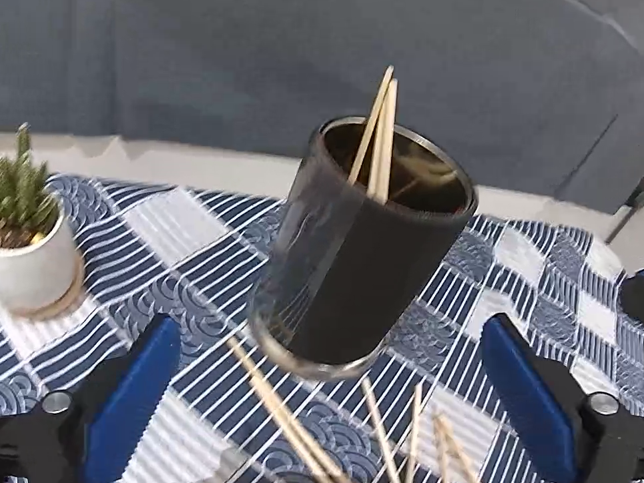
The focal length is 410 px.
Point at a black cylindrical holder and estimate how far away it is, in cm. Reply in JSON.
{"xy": [350, 261], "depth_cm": 22.4}
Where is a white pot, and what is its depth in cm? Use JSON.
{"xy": [27, 279], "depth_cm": 21.2}
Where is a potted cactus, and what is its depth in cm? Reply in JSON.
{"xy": [23, 240], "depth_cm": 20.7}
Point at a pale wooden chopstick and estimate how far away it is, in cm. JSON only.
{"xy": [442, 424], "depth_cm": 28.4}
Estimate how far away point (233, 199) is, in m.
0.408
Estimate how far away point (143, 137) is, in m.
0.421
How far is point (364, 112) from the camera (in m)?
0.462
